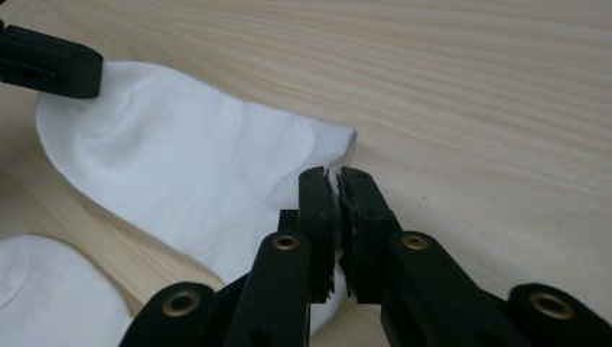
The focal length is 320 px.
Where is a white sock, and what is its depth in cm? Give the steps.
Pixel: (188, 156)
Edges: (159, 237), (209, 85)
Apparent span = sqrt((209 - 159)^2 + (237 - 85)^2) = 160 px
True span: about 8.4 cm
Depth = focal length * true span / apparent span = 320 * 8.4 / 160 = 16.8 cm
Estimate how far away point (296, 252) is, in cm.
6.7
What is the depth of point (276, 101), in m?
0.186
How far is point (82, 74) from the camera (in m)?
0.161
